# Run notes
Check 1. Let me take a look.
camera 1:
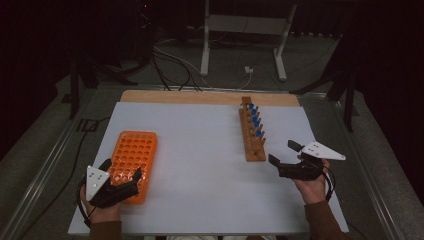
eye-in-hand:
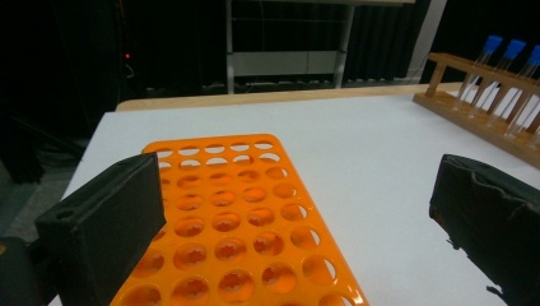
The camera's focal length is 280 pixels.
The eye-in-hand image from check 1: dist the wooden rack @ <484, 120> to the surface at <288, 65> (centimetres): 154.7
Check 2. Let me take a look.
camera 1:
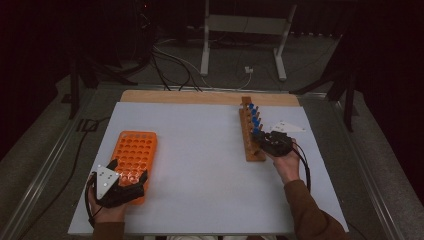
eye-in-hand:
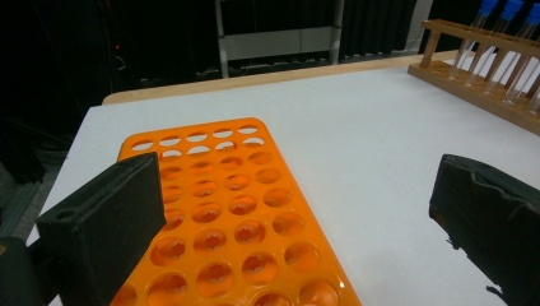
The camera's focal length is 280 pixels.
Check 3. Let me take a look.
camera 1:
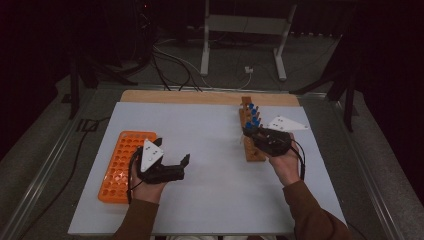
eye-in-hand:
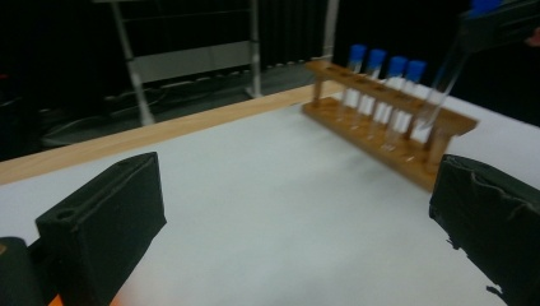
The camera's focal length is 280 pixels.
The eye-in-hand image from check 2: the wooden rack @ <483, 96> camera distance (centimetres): 37.6
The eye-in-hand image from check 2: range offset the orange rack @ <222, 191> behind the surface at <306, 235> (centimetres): 3.1
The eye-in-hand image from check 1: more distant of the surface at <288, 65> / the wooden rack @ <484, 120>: surface at <288, 65>
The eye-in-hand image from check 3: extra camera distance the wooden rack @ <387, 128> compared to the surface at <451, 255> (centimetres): 13.3
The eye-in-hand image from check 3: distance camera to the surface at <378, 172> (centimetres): 34.6
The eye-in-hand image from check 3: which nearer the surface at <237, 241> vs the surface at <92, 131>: surface at <237, 241>
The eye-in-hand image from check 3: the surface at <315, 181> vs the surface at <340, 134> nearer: surface at <315, 181>
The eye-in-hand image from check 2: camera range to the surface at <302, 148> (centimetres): 30.9
